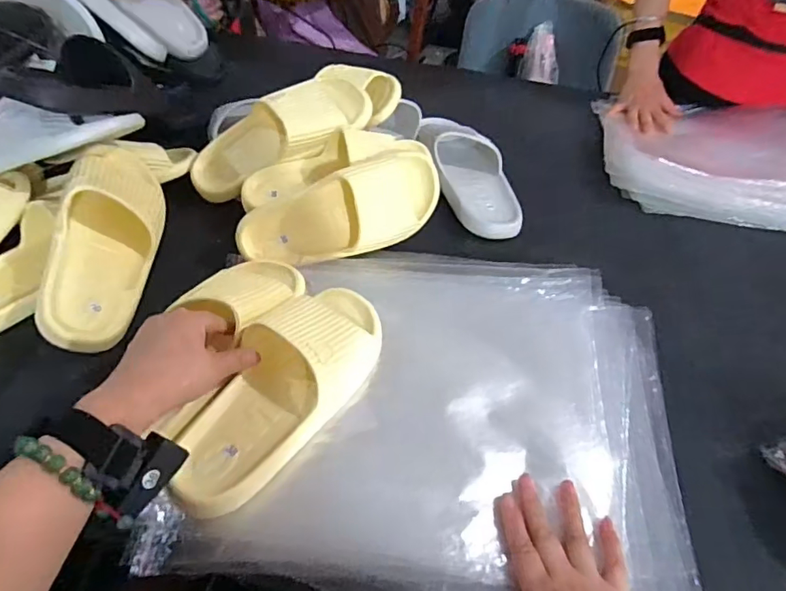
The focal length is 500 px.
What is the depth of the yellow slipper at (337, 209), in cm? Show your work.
Opposite edges: (237, 248), (439, 182)
Real span across the view ≈ 24.9 cm
Apparent span = √((439 − 237)² + (248 − 182)²) = 213 px
Depth = focal length × real span ÷ apparent span = 500 × 24.9 ÷ 213 = 58.5 cm
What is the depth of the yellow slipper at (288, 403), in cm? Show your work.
Opposite edges: (362, 297), (171, 493)
Real span across the view ≈ 24.8 cm
Apparent span = √((362 − 171)² + (493 − 297)²) = 274 px
Depth = focal length × real span ÷ apparent span = 500 × 24.8 ÷ 274 = 45.3 cm
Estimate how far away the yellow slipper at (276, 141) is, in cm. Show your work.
Opposite edges: (193, 185), (364, 91)
Real span across the view ≈ 25.5 cm
Apparent span = √((364 − 193)² + (185 − 91)²) = 195 px
Depth = focal length × real span ÷ apparent span = 500 × 25.5 ÷ 195 = 65.4 cm
